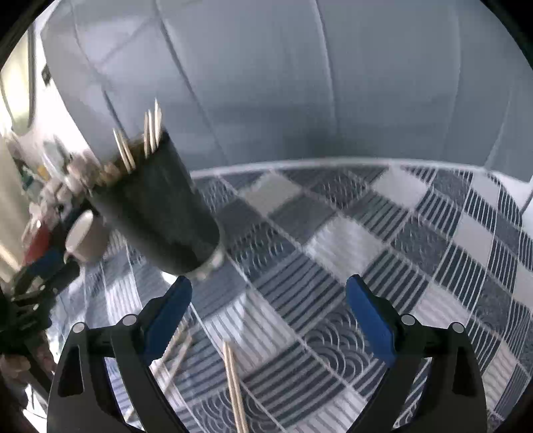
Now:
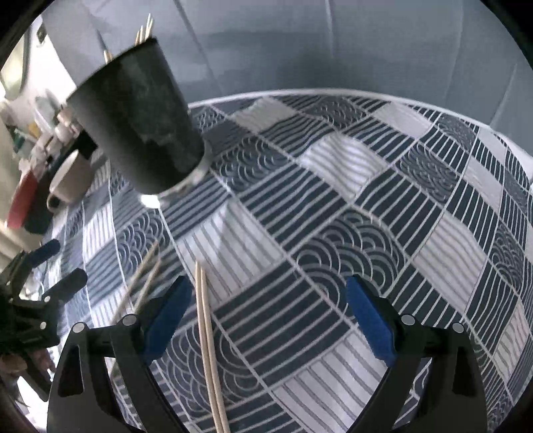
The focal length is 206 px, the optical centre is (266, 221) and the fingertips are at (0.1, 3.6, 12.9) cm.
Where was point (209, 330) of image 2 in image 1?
[238, 391]
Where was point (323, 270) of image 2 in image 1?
[326, 347]
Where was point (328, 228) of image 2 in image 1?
[330, 313]
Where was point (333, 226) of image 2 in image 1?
[334, 312]
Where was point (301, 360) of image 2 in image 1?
[310, 410]
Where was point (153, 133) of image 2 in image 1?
[173, 229]
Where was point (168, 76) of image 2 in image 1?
[184, 177]
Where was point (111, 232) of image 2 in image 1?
[137, 303]
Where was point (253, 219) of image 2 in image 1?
[268, 306]
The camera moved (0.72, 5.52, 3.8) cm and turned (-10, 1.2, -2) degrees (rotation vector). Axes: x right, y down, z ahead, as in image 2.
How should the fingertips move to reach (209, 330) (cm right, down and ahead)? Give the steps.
In image 1: (238, 391)
Lens distortion: too large to triangulate
Estimated depth ≈ 13.5 cm
Right of the camera ≈ -4.3 cm
Down from the camera ≈ 8.2 cm
Offset = (right, down, depth) − fingertips = (-4.3, 8.2, 13.5) − (0.1, 3.6, 12.9) = (-4.4, 4.6, 0.6) cm
If I closed now, would that point be between the fingertips? no
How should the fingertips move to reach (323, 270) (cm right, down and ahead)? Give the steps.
In image 1: (326, 347)
Lens distortion: too large to triangulate
Estimated depth ≈ 14.6 cm
Right of the camera ≈ 4.2 cm
Down from the camera ≈ 3.6 cm
Offset = (right, down, depth) − fingertips = (4.2, 3.6, 14.6) − (0.1, 3.6, 12.9) = (4.1, 0.0, 1.7) cm
If I closed now, would that point be between the fingertips? no
